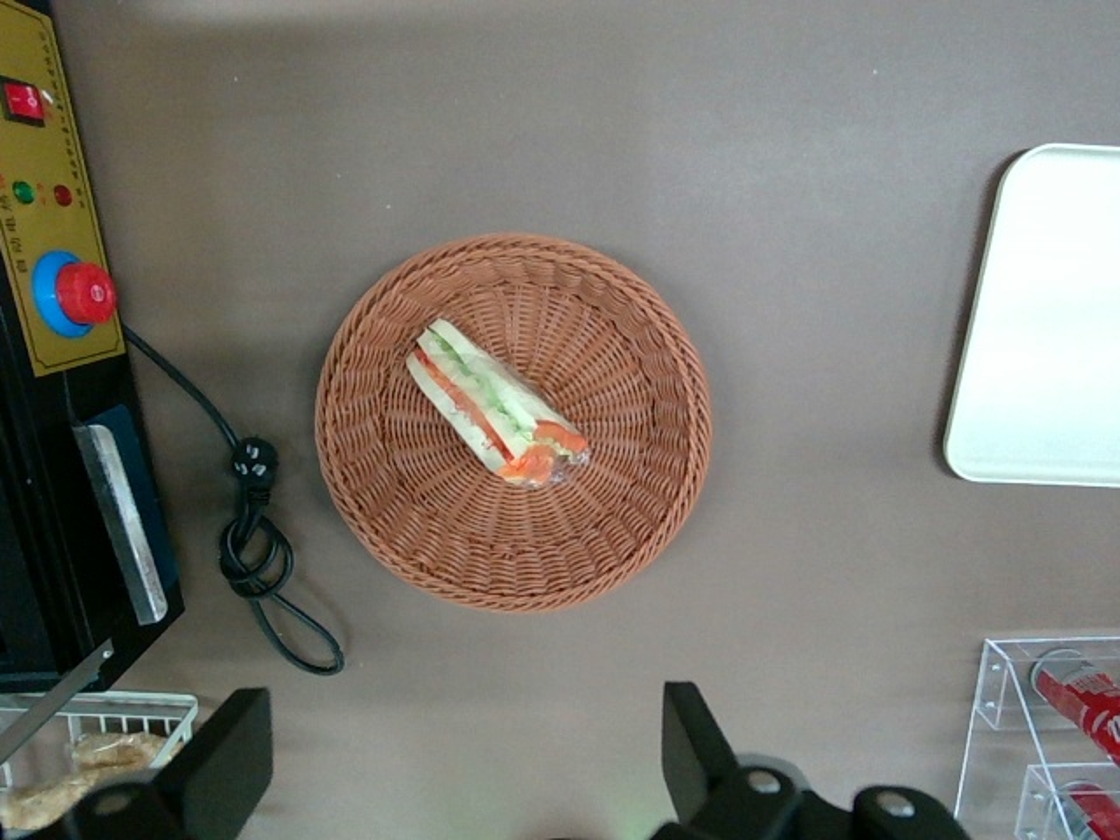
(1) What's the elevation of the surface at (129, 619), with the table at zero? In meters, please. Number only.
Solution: 0.096
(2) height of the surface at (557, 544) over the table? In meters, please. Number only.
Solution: 0.022
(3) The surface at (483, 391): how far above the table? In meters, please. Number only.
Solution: 0.069
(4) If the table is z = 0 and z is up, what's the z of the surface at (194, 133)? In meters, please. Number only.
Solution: 0.000
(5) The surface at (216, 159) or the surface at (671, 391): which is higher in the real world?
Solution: surface at (671, 391)
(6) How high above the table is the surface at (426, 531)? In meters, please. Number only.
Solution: 0.027
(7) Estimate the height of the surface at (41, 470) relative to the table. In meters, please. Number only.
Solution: 0.136
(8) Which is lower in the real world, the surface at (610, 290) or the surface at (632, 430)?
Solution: surface at (632, 430)
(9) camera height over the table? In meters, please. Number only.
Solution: 0.539
